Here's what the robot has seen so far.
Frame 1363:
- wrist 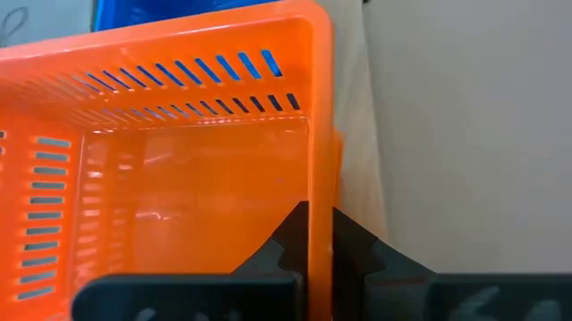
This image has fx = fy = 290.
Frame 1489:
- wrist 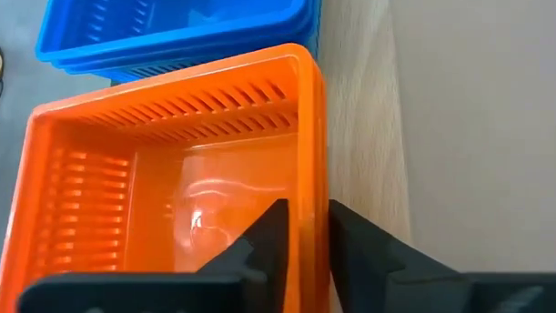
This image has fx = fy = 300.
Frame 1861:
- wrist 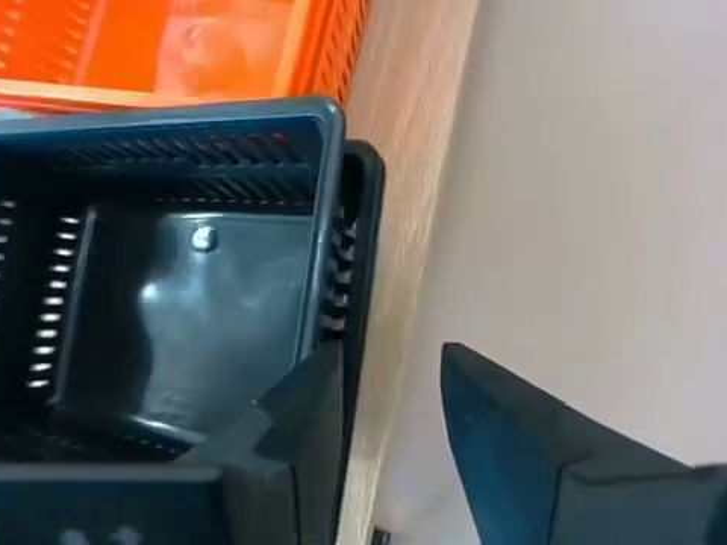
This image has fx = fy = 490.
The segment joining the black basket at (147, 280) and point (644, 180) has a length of 0.24 metres.
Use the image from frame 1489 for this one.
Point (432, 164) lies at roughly 0.20 metres from the camera.
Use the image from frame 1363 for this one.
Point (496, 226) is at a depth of 0.20 metres.
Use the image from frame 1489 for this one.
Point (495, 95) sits 0.19 metres from the camera.
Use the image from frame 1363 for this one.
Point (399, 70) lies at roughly 0.25 metres from the camera.
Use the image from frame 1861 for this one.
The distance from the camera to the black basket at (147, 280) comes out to 0.24 metres.
